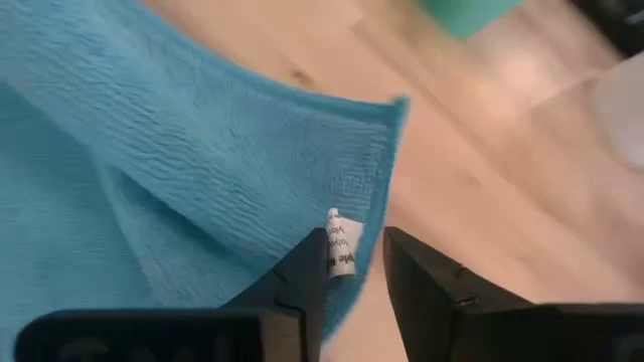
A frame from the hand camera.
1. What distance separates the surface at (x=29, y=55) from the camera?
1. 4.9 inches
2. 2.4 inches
1. 4.9 inches
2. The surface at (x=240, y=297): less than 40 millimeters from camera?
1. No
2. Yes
1. No
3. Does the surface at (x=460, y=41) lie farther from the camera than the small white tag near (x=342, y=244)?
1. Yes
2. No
1. Yes
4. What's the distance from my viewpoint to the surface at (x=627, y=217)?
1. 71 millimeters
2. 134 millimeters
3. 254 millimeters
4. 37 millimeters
3. 254 millimeters
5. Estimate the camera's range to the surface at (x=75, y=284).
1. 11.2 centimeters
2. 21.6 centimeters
1. 11.2 centimeters
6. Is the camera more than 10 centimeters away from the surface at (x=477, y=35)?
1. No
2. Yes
2. Yes
